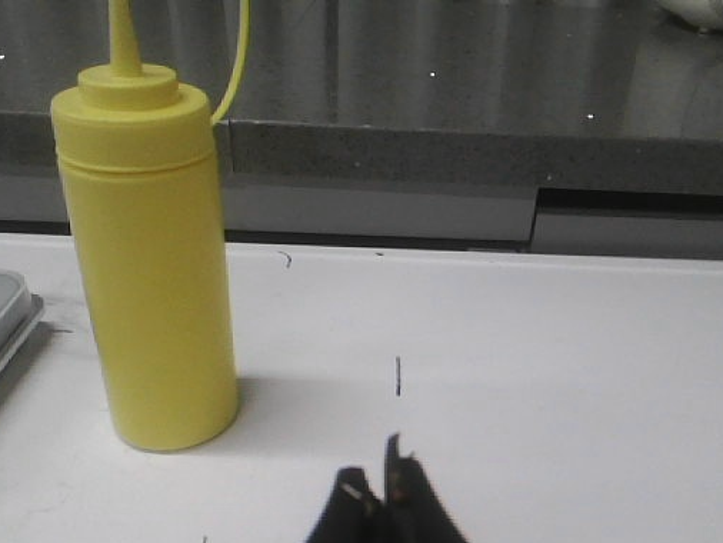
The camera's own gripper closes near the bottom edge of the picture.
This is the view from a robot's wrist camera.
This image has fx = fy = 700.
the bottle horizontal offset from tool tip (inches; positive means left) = 3.6
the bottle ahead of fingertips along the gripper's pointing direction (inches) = 7.1
